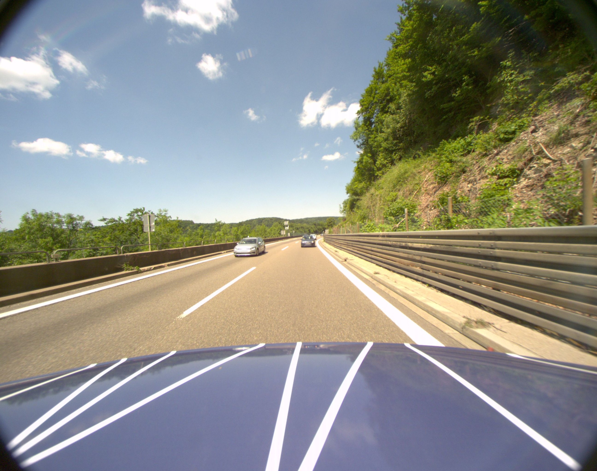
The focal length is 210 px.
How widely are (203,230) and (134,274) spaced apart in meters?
25.5

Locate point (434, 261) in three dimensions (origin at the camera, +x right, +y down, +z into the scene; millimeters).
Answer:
(3027, 529, 4715)

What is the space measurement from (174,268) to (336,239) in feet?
43.8

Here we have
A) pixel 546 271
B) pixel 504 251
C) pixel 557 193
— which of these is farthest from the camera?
pixel 557 193

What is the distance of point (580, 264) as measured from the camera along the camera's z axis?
7.16 feet

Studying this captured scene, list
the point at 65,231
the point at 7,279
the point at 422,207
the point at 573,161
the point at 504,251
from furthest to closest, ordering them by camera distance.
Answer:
the point at 65,231
the point at 422,207
the point at 7,279
the point at 573,161
the point at 504,251

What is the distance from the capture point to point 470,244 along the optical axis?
3596 millimetres

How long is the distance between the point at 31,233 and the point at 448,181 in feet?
98.5

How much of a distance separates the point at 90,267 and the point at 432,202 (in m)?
14.6

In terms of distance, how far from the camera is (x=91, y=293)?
262 inches

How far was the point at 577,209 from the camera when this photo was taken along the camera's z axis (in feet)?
13.4

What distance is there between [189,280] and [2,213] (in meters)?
21.8

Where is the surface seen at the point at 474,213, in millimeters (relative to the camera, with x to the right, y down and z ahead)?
(5882, -804, 7062)

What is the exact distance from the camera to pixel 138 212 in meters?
23.4

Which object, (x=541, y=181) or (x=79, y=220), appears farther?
(x=79, y=220)

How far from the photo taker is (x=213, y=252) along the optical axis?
60.2 ft

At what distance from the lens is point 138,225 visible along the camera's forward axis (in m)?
23.0

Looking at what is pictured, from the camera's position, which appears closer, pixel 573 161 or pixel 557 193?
pixel 557 193

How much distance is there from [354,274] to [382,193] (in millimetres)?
12266

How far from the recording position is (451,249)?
4.07 meters

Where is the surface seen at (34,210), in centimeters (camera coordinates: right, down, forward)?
(-2318, -243, 1835)

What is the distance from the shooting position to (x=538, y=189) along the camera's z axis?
560 centimetres

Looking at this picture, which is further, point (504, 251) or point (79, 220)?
point (79, 220)
